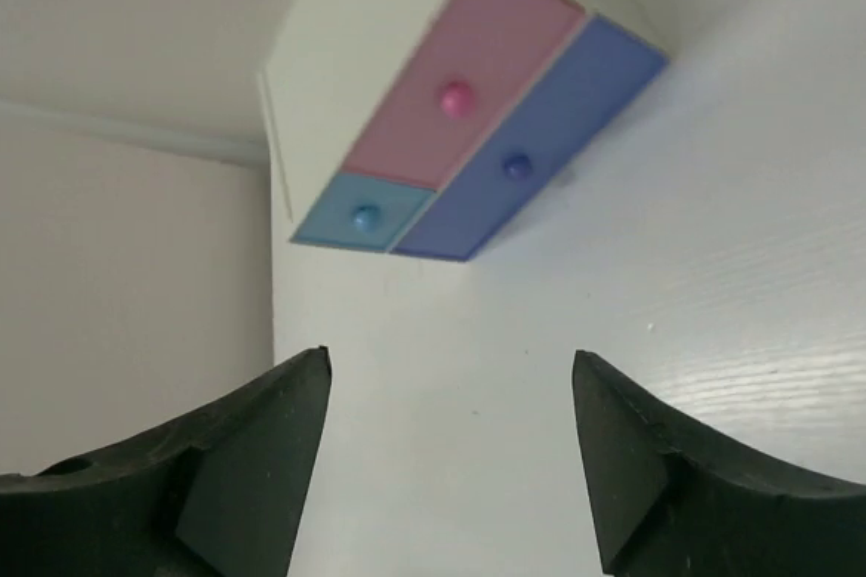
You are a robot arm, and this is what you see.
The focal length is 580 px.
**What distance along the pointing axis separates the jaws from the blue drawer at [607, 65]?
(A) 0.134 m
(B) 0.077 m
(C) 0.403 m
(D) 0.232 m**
D

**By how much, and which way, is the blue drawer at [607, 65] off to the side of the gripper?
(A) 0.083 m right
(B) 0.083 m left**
A

